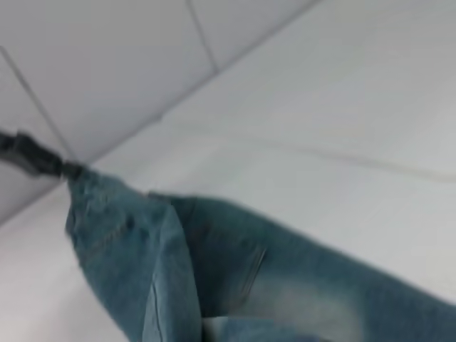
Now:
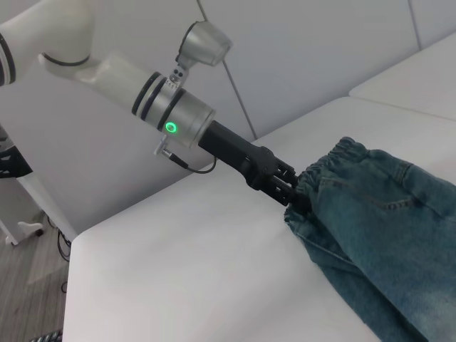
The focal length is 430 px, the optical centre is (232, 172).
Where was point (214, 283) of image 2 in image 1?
[41, 312]
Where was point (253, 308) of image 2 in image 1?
[76, 324]
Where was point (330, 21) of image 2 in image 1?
[135, 57]
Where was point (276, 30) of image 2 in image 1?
[85, 69]
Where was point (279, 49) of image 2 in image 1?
[91, 85]
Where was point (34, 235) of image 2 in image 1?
out of view
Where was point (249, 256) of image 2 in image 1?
[73, 280]
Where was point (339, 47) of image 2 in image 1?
[148, 79]
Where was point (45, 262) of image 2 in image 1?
out of view
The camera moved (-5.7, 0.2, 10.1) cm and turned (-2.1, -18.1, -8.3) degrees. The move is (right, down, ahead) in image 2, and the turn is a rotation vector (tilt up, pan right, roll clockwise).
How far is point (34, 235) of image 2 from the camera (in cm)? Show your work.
Match in image 1: out of view, so can't triangulate
Depth by eye: about 321.0 cm
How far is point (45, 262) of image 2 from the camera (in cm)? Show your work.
Match in image 1: out of view, so can't triangulate
Depth by eye: about 269.1 cm
